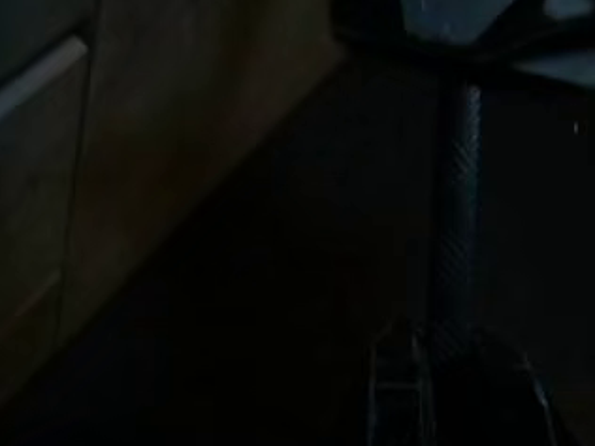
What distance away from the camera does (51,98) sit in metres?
0.268

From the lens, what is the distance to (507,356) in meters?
0.090

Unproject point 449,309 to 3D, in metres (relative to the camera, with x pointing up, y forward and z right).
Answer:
(-0.012, 0.102, 0.021)

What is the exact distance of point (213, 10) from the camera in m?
0.349

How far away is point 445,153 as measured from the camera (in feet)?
0.335

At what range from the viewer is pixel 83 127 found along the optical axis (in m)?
0.317

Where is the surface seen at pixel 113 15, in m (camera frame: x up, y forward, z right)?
(0.068, 0.261, -0.060)

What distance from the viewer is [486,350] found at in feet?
0.300

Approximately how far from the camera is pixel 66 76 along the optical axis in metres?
0.265

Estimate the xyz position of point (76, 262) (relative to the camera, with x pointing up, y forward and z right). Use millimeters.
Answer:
(-25, 486, -135)

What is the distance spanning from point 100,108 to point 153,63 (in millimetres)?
33

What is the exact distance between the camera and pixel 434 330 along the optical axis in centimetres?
10.1

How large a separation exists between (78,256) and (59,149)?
0.179 meters

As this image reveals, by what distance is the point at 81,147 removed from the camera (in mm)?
333
